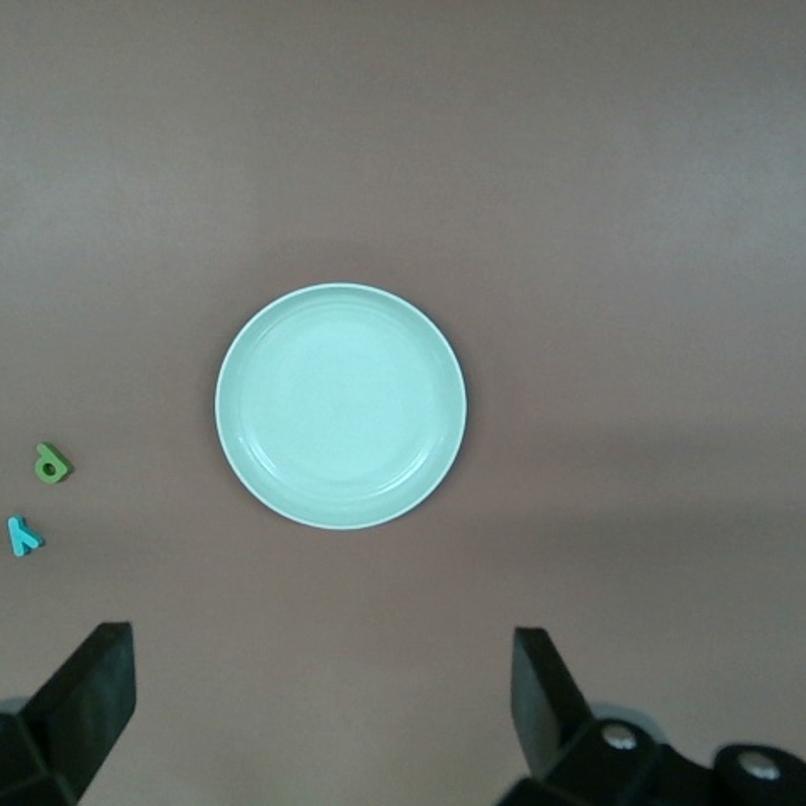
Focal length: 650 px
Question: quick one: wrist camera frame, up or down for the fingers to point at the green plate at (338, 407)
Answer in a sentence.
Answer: Aiming the end effector at the green plate at (338, 407) requires, in the camera image, a move up.

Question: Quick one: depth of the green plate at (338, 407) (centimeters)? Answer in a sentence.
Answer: In this image, the depth of the green plate at (338, 407) is roughly 53.1 centimetres.

